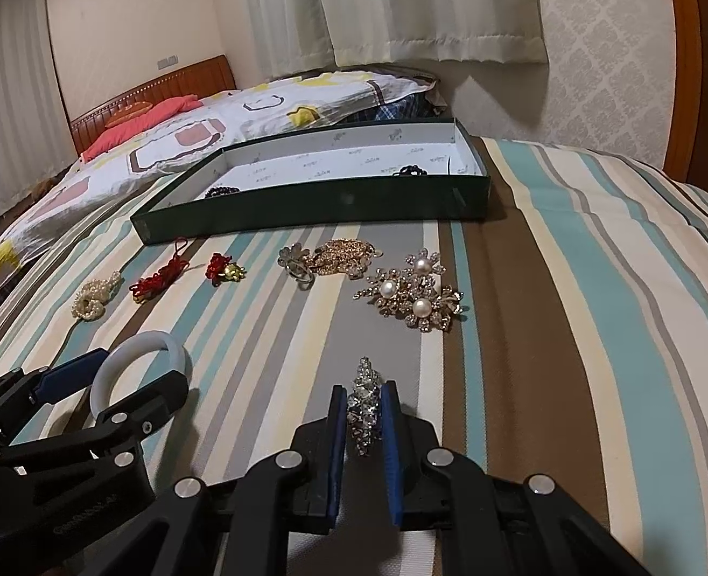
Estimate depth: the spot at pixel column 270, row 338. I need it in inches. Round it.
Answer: 7 in.
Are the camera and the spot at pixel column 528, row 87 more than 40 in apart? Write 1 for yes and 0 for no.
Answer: 0
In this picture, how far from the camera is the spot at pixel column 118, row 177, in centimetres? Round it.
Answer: 60 cm.
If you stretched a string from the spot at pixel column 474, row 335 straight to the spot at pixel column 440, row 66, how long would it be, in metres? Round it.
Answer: 1.03 m.
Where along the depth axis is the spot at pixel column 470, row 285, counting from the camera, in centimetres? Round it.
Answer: 18 cm.
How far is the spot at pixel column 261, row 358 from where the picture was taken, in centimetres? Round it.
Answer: 16 cm.
